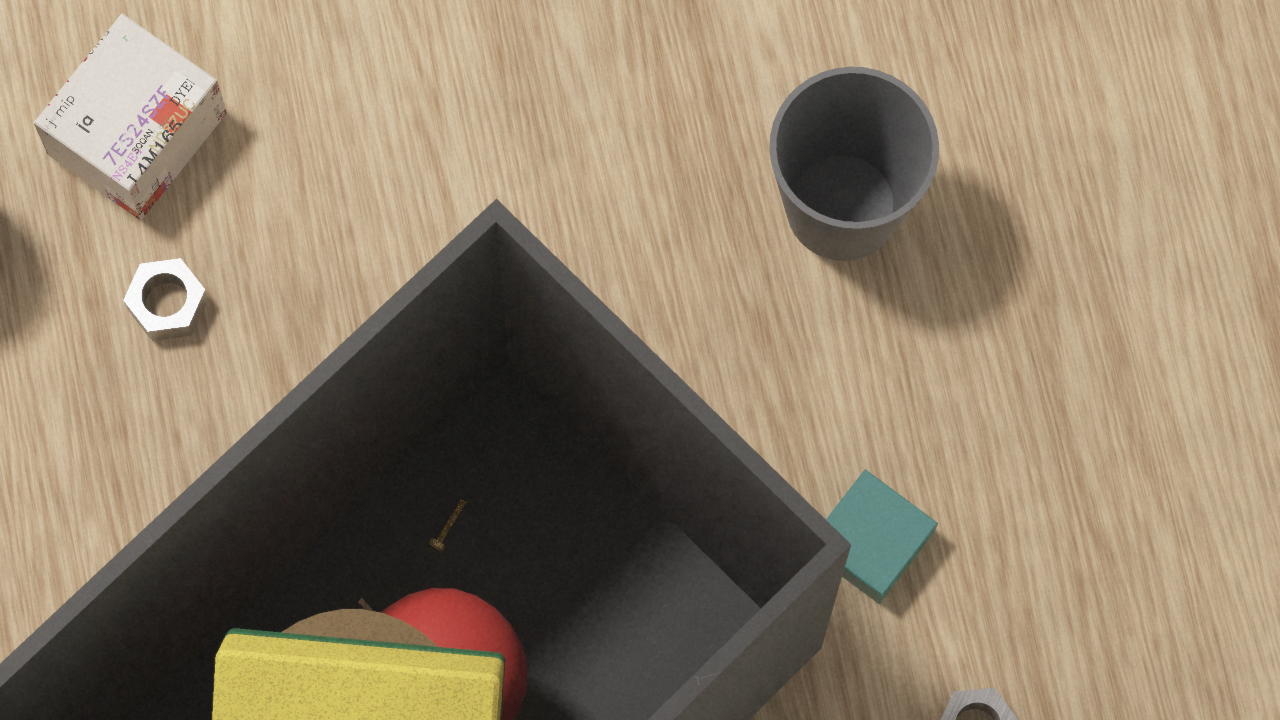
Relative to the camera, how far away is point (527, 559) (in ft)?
5.785

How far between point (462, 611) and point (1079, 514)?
30.3cm

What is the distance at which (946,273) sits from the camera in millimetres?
1803

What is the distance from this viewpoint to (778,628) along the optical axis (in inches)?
61.76

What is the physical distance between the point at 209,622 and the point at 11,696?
0.180 meters

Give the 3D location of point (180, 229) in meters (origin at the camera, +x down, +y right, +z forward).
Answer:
(-0.060, -0.211, 1.805)

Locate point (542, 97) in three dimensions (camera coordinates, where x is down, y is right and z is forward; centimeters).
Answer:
(-12.2, -4.5, 182.3)

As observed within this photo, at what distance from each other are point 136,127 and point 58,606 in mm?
218

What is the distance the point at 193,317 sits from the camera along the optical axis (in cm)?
177.9

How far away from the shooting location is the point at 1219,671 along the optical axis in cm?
175.6

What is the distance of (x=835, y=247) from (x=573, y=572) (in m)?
0.188

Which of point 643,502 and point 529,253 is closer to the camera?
point 529,253

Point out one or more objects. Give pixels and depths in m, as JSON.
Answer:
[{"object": "cup", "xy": [851, 159], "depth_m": 1.812}, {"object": "bolt", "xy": [447, 527], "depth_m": 1.762}]

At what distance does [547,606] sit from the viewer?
1.758 metres

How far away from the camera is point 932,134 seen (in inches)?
67.98

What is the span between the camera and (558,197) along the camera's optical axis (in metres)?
1.810

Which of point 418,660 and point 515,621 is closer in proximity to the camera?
point 418,660
